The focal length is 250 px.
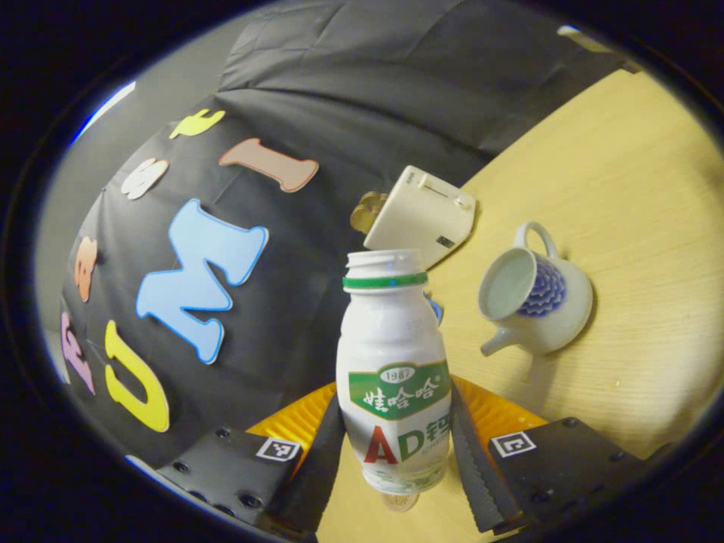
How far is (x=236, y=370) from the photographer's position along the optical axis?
464 millimetres

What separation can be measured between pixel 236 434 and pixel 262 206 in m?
0.61

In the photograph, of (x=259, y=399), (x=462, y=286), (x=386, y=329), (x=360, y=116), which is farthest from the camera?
(x=360, y=116)

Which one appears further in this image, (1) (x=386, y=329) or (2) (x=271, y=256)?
(2) (x=271, y=256)

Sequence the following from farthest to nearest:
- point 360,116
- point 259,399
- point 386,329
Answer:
point 360,116 → point 259,399 → point 386,329

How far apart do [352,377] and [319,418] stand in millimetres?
30

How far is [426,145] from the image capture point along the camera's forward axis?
562 mm

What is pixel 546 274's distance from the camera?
11.4 centimetres

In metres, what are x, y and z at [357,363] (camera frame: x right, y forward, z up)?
(-0.003, 0.091, -0.042)

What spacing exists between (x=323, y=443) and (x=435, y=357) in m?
0.06

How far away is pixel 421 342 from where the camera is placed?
91mm

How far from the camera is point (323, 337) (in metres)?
0.52

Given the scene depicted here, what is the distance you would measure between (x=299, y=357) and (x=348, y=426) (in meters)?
0.45

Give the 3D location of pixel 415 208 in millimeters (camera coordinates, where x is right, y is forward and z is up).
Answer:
(88, 381, 120)

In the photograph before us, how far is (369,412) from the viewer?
0.09 metres

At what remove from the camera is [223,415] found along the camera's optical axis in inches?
16.79

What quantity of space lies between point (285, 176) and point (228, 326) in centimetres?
46.7

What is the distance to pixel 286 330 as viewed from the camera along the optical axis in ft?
1.67

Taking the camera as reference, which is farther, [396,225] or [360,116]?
[360,116]

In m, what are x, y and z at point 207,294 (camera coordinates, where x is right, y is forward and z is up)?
(-0.372, 0.487, -0.059)

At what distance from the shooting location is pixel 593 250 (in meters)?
0.13

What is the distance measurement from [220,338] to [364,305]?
1.726 feet

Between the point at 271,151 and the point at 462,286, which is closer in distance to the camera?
the point at 462,286
